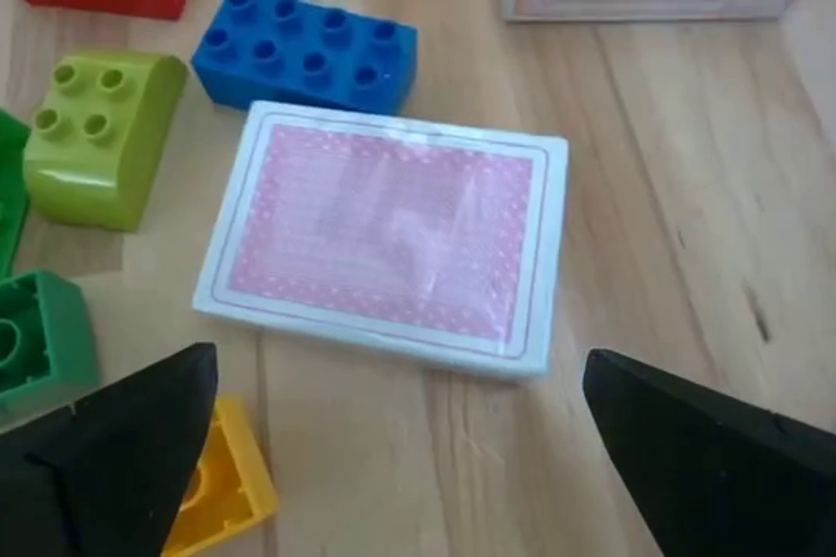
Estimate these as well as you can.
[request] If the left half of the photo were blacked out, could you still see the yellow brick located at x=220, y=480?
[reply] no
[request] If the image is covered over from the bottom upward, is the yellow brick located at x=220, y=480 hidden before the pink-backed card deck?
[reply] yes
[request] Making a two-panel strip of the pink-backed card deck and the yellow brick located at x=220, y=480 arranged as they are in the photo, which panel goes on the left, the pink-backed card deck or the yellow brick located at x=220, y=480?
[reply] the yellow brick
